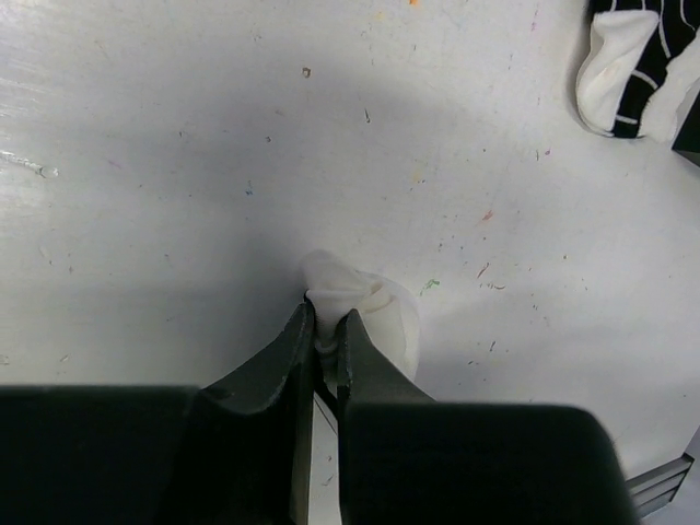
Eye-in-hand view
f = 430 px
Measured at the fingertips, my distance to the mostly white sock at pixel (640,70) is 6.9 inches.
